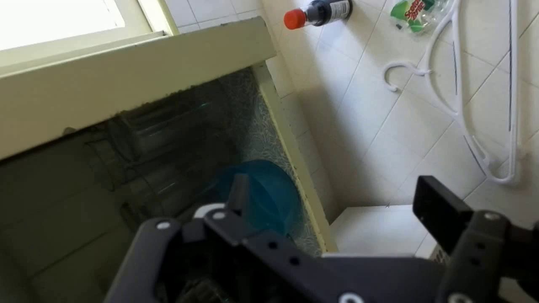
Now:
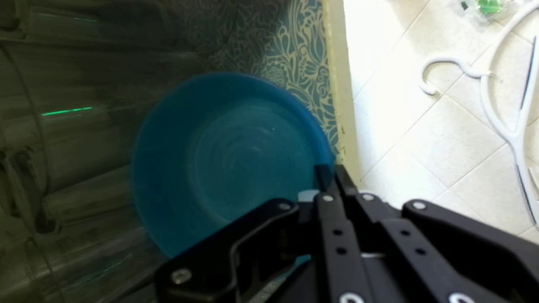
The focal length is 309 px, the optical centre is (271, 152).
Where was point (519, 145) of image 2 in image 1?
[461, 120]
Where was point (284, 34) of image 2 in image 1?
[256, 123]
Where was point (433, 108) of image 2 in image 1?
[398, 101]
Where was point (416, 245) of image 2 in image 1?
on the gripper
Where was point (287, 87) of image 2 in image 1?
[264, 148]
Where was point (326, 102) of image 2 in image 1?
[283, 155]
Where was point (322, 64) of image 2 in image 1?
[277, 137]
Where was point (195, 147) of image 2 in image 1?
[224, 189]
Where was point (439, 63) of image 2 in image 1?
[394, 68]
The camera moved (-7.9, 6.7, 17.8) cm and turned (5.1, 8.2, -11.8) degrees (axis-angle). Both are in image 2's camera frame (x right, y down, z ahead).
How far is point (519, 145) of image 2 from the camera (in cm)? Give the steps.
In image 1: (461, 120)
Lens distortion: small
With the camera's turn undone = (461, 120) rotated by (-5.1, -8.2, 11.8) degrees = (404, 181)
Disparity in x = 404 − 519 = -115 px
Pixels from centre = 404 − 271 = 133 px
Depth = (focal length × move right − pixels from centre × move ahead) ÷ disparity = (309 × (-7.9) − 133 × 17.8) ÷ (-115) = (-2441.1 − 2367.4) ÷ (-115) = -4808.5 ÷ (-115) = 41.8 cm
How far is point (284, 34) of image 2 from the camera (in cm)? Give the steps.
In image 1: (256, 123)
Lens distortion: small
With the camera's turn undone = (256, 123) rotated by (-5.1, -8.2, 11.8) degrees = (215, 143)
Disparity in y = 143 − 34 = 109 px
Pixels from centre = 143 − 152 = -9 px
Depth = (focal length × move down − pixels from centre × move ahead) ÷ disparity = (309 × 6.7 − (-9) × 17.8) ÷ 109 = (2070.3 − (-160.2)) ÷ 109 = 2230.5 ÷ 109 = 20.5 cm
